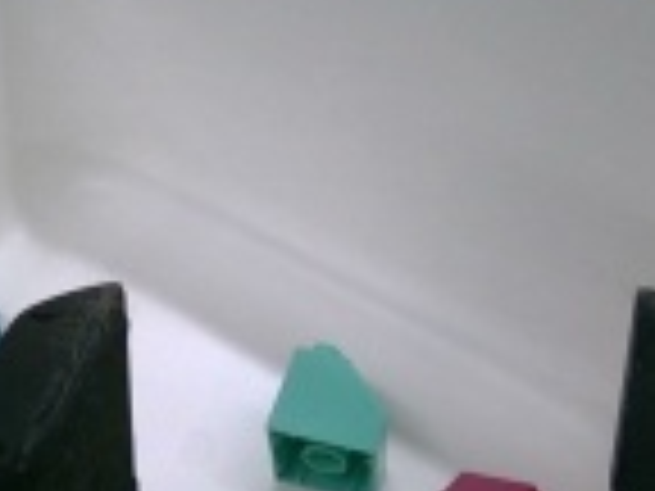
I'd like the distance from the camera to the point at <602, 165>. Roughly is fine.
0.25 meters

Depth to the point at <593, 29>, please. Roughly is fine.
0.23 meters

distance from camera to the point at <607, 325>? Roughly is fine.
0.28 meters

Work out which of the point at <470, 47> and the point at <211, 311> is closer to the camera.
the point at <470, 47>

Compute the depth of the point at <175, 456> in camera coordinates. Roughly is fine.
0.30 meters

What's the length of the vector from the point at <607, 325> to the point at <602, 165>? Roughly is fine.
0.05 meters

